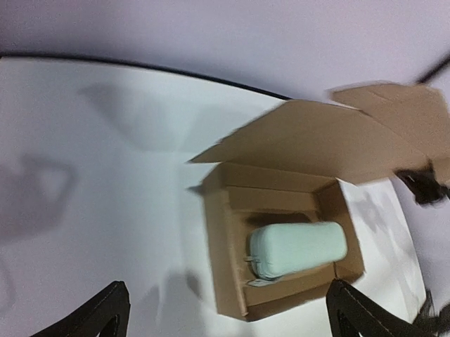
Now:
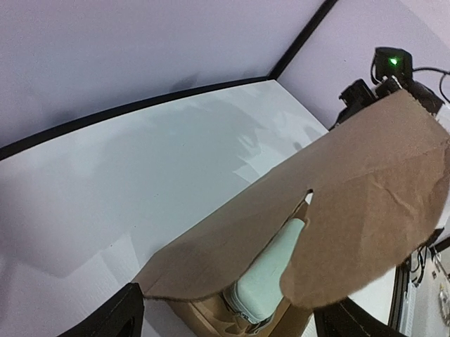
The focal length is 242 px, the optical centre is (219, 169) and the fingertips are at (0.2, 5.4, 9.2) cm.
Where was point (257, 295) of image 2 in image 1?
[277, 248]
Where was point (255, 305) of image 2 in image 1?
[271, 254]
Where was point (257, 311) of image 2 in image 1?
[270, 260]
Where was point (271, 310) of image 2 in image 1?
[283, 268]
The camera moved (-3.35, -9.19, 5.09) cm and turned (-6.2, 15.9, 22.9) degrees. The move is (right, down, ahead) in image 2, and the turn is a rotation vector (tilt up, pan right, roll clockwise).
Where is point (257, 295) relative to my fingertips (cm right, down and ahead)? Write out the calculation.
Same point in image 1: (277, 248)
Lens distortion: too large to triangulate
Depth by eye: about 25.4 cm
Right of the camera: about 4.5 cm
Down from the camera: about 14.7 cm
From the fingertips = (right, down, depth) - fingertips = (4.5, 14.7, 25.4) - (0.2, 5.4, 9.2) = (4.3, 9.3, 16.2) cm
Between the fingers? no
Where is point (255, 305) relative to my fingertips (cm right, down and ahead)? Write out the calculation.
Same point in image 1: (271, 254)
Lens distortion: too large to triangulate
Depth by eye: about 24.8 cm
Right of the camera: about 4.2 cm
Down from the camera: about 15.8 cm
From the fingertips = (right, down, depth) - fingertips = (4.2, 15.8, 24.8) - (0.2, 5.4, 9.2) = (4.0, 10.4, 15.6) cm
Between the fingers? no
